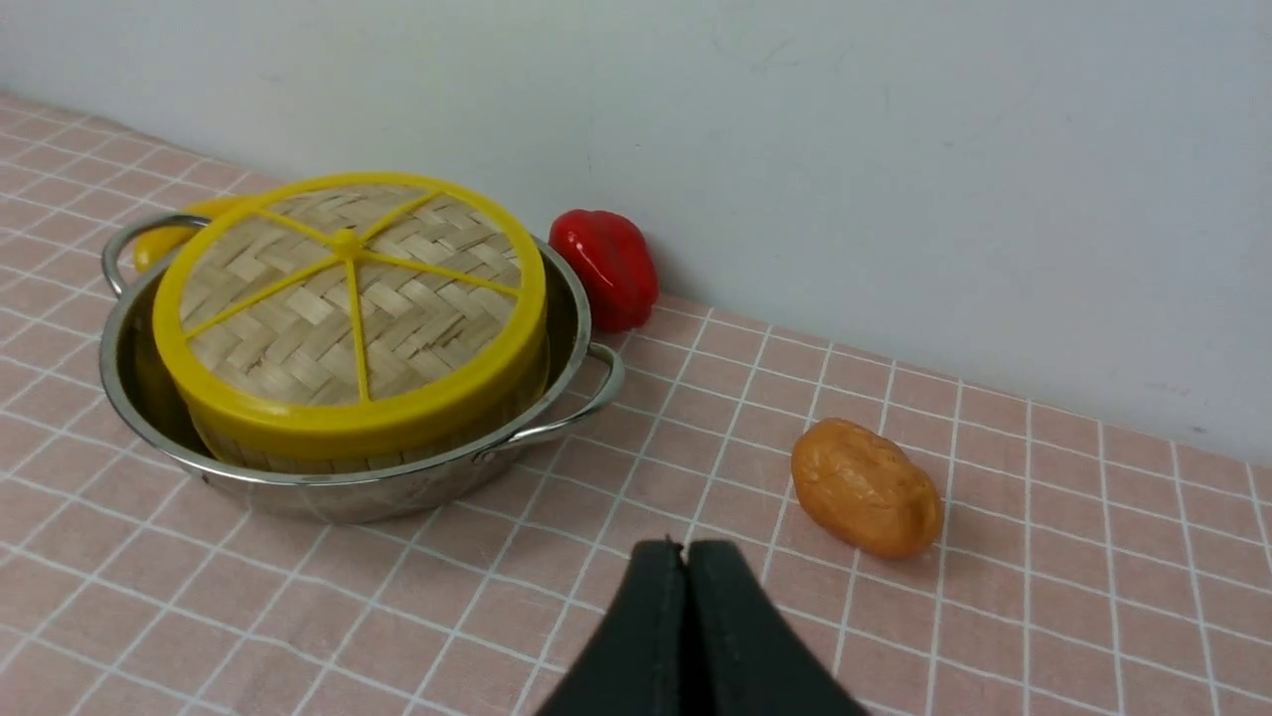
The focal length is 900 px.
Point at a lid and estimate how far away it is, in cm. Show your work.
Pixel: (395, 247)
Endpoints: (157, 344), (541, 262)
Span in the image = √((541 − 157)² + (344 − 262)²) = 393 px
True span ≈ 21.9 cm
Depth = focal length × true span / span in the image = 900 × 21.9 / 393 = 50.2 cm
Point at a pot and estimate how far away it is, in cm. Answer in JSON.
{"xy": [386, 493], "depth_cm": 47.6}
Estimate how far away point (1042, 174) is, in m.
0.56
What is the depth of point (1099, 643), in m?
0.49
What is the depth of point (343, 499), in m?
0.47
